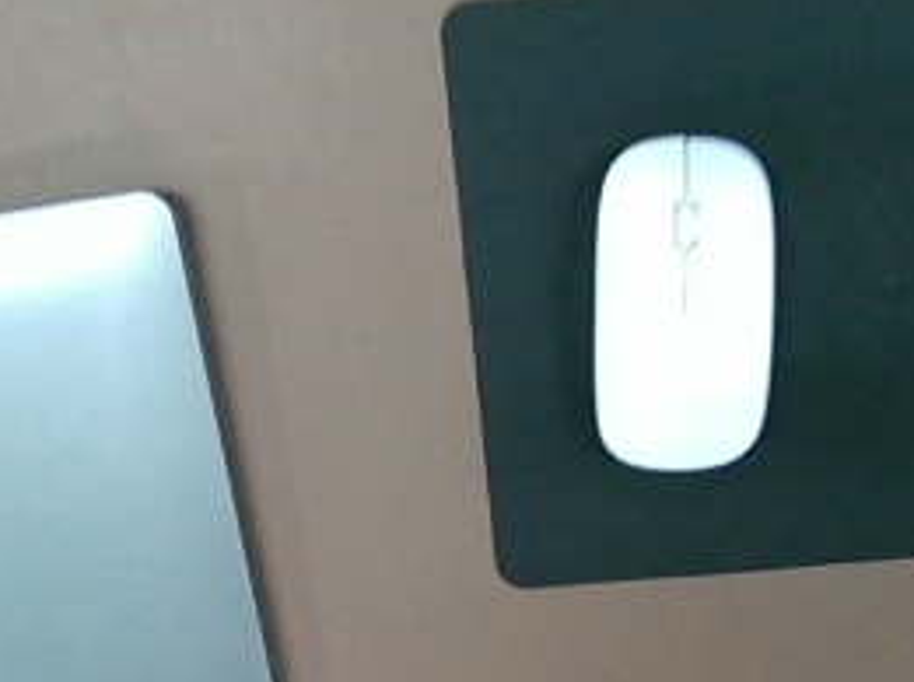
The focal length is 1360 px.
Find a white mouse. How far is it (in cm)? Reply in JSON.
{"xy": [688, 225], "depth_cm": 43.6}
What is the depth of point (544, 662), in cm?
51.2
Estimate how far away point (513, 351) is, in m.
0.479
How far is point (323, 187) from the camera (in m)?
0.466
